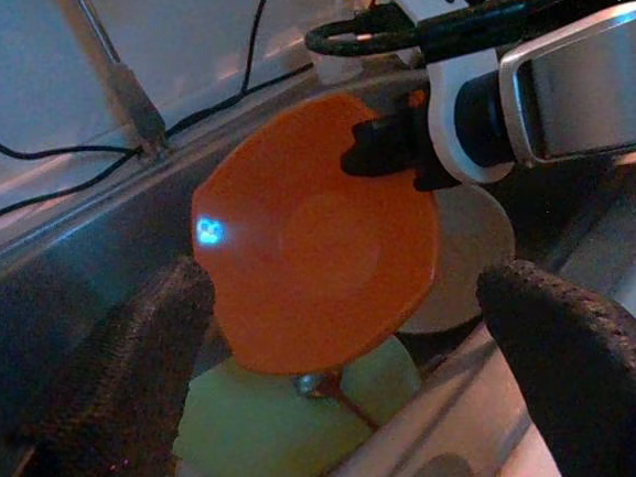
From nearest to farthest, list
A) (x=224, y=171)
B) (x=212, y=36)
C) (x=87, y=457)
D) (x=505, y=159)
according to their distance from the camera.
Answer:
(x=87, y=457) → (x=505, y=159) → (x=224, y=171) → (x=212, y=36)

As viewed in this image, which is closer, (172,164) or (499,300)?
(499,300)

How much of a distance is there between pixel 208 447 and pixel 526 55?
33.7 cm

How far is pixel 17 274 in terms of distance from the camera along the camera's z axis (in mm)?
355

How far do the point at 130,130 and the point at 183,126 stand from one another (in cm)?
8.6

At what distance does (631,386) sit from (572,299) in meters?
0.018

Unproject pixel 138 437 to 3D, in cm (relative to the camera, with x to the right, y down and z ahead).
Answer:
(-2.6, 2.9, 6.4)

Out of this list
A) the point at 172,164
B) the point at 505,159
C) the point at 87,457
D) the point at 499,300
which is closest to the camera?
the point at 87,457

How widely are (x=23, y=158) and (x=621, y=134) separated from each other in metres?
0.471

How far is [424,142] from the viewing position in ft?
0.767

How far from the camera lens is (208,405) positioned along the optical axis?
1.253 ft

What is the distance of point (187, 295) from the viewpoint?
8.9 centimetres

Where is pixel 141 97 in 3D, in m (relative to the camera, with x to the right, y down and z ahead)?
(-0.165, -0.132, 0.419)

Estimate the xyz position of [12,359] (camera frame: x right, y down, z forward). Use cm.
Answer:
(-23.2, 9.2, 33.3)

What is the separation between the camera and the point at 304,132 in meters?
0.332

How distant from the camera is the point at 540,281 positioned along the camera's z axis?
8.5 cm

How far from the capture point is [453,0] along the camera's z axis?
227mm

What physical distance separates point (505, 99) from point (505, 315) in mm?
130

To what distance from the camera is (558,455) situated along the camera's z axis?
0.075 m

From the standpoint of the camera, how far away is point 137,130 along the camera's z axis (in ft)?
1.409

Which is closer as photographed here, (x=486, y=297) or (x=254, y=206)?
(x=486, y=297)

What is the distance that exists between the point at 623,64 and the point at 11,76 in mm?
468

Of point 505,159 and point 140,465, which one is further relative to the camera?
point 505,159
